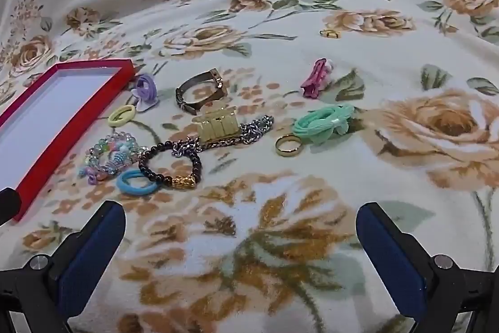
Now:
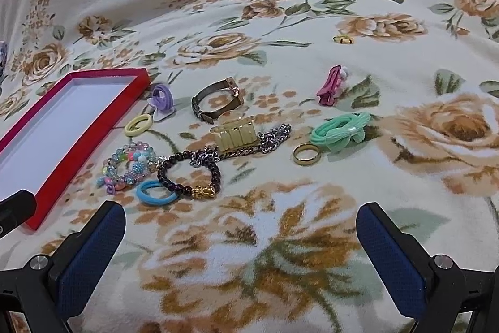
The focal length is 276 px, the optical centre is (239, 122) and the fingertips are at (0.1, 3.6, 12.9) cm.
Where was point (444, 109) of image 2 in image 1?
[430, 104]
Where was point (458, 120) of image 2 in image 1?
[444, 115]
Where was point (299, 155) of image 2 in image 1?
[281, 146]
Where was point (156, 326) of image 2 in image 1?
[135, 318]
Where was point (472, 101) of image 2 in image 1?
[459, 97]
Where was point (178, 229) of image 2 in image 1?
[157, 219]
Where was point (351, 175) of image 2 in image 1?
[334, 167]
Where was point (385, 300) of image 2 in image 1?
[367, 295]
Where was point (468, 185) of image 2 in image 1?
[453, 179]
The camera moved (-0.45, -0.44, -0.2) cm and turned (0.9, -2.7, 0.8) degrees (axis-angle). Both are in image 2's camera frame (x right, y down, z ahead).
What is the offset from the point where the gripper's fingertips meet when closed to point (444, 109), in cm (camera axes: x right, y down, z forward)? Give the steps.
Match in image 1: (430, 104)
Lens distortion: too large to triangulate
Depth ≈ 21.4 cm
Right of the camera ≈ 19.9 cm
Down from the camera ≈ -1.3 cm
Offset = (right, down, depth) − fingertips = (19.9, -1.3, 21.4) − (0.1, 3.6, 12.9) = (19.8, -4.9, 8.5) cm
Is that point where the fingertips would close? no
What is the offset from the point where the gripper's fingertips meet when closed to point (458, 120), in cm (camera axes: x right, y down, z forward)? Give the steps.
Match in image 1: (444, 115)
Lens distortion: too large to triangulate
Depth ≈ 19.5 cm
Right of the camera ≈ 20.2 cm
Down from the camera ≈ -0.2 cm
Offset = (right, down, depth) − fingertips = (20.2, -0.2, 19.5) − (0.1, 3.6, 12.9) = (20.1, -3.8, 6.6) cm
Is that point where the fingertips would close? no
